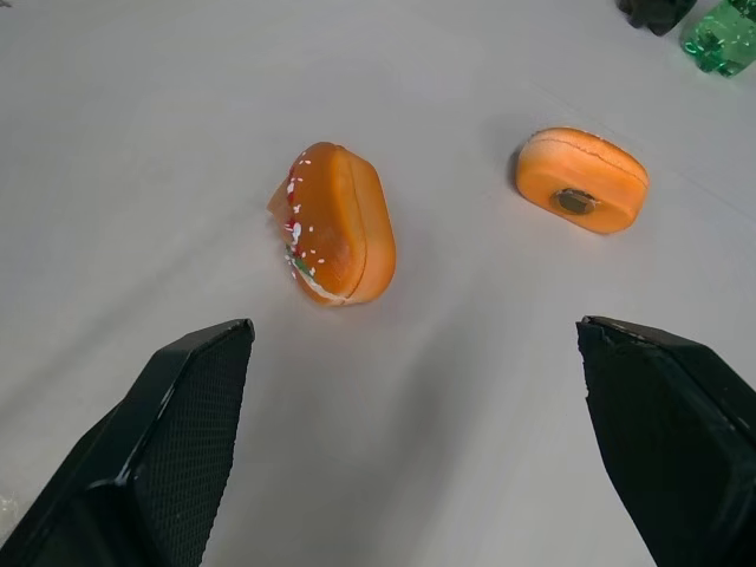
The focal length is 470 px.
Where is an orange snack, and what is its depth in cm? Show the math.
Location: (573, 174)
Endpoints: (522, 149), (640, 206)
Apparent size = sqrt((640 - 522)^2 + (206 - 149)^2) = 131 px
Actual size: about 7.8 cm
Distance = focal length * actual size / apparent size = 470 * 7.8 / 131 = 28.0 cm
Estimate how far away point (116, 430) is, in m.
0.062
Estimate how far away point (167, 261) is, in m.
0.207
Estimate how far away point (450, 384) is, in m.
0.208
